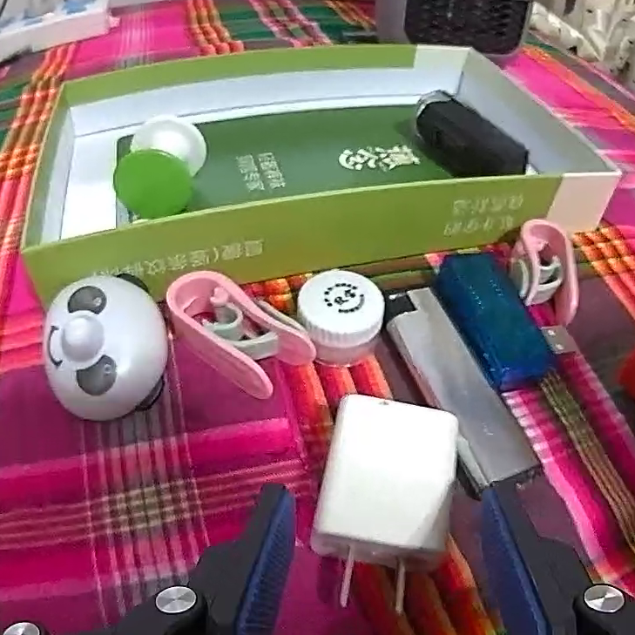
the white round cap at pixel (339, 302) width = 0.026 m
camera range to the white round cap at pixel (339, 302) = 0.163 m
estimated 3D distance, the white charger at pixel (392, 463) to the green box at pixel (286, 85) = 0.232 m
